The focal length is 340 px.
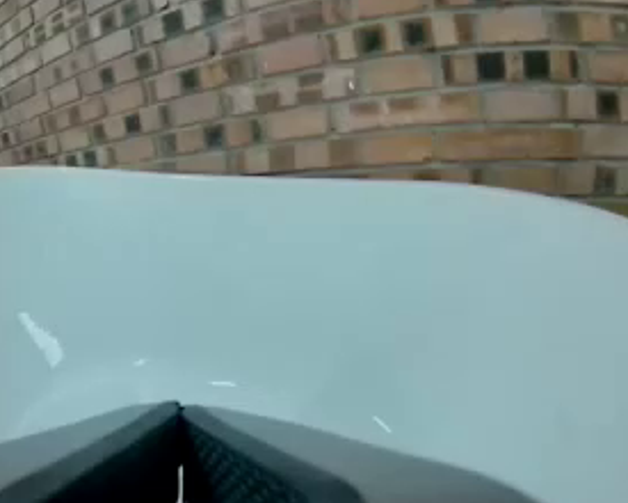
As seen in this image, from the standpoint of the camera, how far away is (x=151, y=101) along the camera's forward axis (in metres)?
0.625

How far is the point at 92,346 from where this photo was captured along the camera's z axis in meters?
0.661

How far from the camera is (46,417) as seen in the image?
0.532m

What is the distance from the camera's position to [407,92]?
1.826 ft

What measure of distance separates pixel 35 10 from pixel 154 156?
541mm

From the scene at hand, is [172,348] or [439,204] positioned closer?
[439,204]

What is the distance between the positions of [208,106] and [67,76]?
16.06 inches

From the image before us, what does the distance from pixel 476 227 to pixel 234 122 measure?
443 millimetres

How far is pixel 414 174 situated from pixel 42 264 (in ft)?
2.681

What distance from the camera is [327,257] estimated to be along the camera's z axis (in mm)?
604

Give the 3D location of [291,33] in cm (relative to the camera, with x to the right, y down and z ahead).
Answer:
(-1.7, -37.1, 54.3)

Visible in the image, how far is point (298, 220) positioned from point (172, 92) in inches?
14.30

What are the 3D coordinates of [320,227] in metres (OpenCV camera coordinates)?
(0.012, -0.040, 0.596)

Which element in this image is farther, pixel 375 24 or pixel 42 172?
pixel 42 172

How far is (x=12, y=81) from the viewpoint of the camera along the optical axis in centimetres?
64.8

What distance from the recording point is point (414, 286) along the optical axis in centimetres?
57.4

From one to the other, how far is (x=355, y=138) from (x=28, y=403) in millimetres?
861

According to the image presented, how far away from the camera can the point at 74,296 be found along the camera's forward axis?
2.167 feet

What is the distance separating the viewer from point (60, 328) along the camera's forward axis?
64.0cm

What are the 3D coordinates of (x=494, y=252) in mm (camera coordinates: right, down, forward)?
(259, 3, 511)
